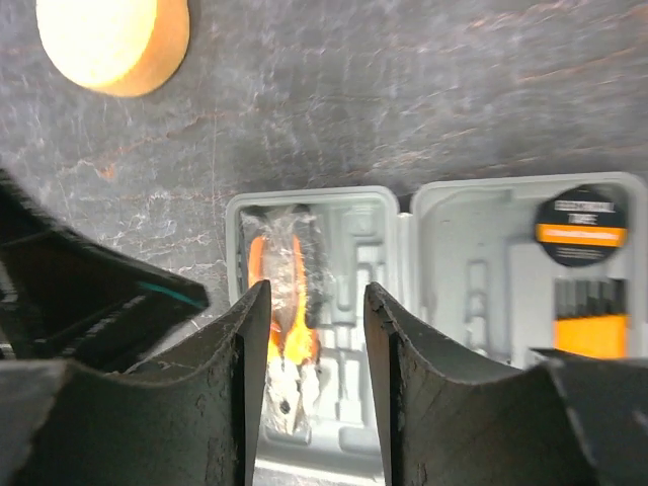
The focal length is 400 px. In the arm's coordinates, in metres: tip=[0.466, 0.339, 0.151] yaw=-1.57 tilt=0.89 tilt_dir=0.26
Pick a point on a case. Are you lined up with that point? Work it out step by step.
Case: at (460, 258)
Where the gripper would land if lowered straight down: (373, 264)
Offset right in the picture: about 0.055 m
Offset up in the picture: about 0.004 m
Picture right, in the arm's axes = (cos(yaw), sin(yaw)) = (cos(-1.57), sin(-1.57)) = (0.001, -1.000)
Picture up, in the arm's axes = (-sin(yaw), cos(yaw)) = (1.000, 0.001)
Move = offset right * picture right + offset up * picture up = 0.055 * (0.001, -1.000) + 0.004 * (1.000, 0.001) = (0.004, -0.055) m
New position = tip + move = (0.466, 0.339) + (0.004, -0.055) = (0.470, 0.284) m
Length of the move = sqrt(0.004^2 + (-0.055)^2) = 0.055 m
Lined up (within 0.02 m)? 0.055 >= 0.02, so no
